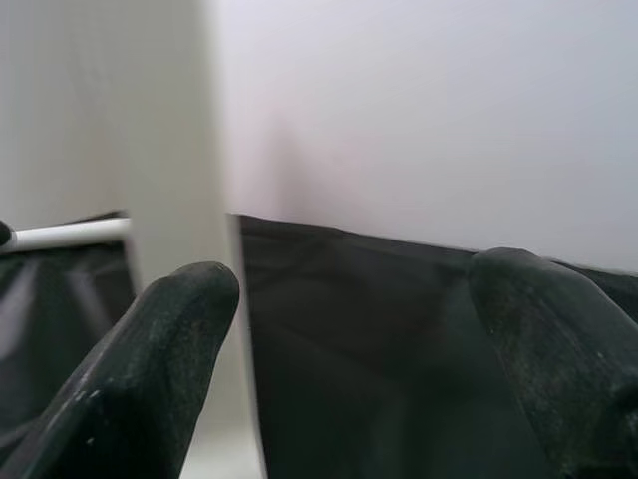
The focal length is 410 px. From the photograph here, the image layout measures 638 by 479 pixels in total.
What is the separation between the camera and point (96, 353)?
6.0 centimetres

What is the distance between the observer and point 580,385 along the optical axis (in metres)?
0.06

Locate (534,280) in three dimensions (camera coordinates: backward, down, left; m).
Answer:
(-0.077, 0.009, -0.041)

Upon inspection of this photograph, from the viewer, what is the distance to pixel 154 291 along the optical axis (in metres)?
0.07

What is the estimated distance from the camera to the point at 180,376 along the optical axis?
0.07m

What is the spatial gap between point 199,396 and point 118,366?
0.02m

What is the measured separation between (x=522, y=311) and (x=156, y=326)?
0.07 m

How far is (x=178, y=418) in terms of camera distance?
0.07 metres

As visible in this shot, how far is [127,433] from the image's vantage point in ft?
0.18

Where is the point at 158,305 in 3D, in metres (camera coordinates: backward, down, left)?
(-0.069, 0.012, 0.028)

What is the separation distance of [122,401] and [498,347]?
3.03 inches

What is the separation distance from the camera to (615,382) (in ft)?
0.19

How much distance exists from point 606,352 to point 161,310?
70mm

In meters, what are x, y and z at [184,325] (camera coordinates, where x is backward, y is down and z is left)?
(-0.072, 0.017, 0.024)

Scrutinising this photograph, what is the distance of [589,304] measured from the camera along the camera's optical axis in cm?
6.8

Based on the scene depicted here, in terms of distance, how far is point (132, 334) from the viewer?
6.3cm

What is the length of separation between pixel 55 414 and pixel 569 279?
0.09 meters
